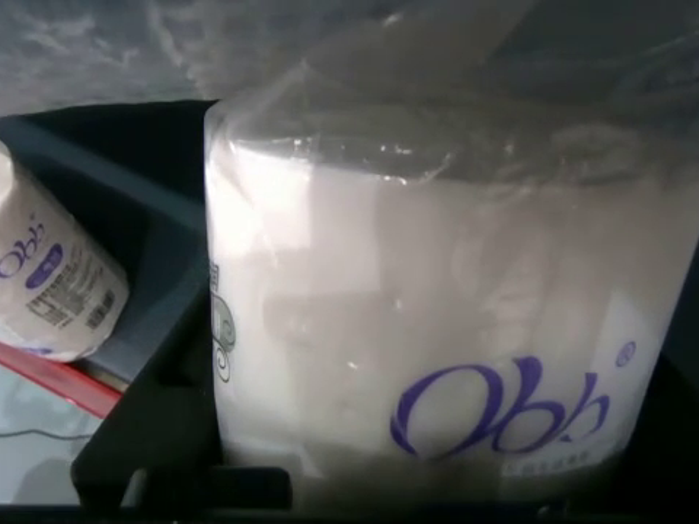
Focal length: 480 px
How far back from the lens is the spot at pixel (x=50, y=185) in millimeters? No need to be exact. Don't use digits.
Answer:
three hundred eighty-six millimetres
Seen from the camera, which is farther off, the spot at pixel (x=82, y=205) or the spot at pixel (x=69, y=419)?
Answer:
the spot at pixel (x=69, y=419)
is the spot at pixel (x=108, y=176) closer than 200 millimetres to the camera
(Y/N)
Answer:
N
i need the depth for the spot at pixel (x=185, y=224)
(Unit: millimeters) No need to be exact. Don't use digits.
Answer:
three hundred sixty-six millimetres
How far away from the viewer does the spot at pixel (x=688, y=360) sit in millimeters? No need to be exact. Don't use digits.
Answer:
three hundred sixty-nine millimetres
I want to know how far the spot at pixel (x=693, y=290) is from the camera. (Unit: millimeters) No need to be exact. Don't use digits.
Answer:
three hundred eighty-six millimetres
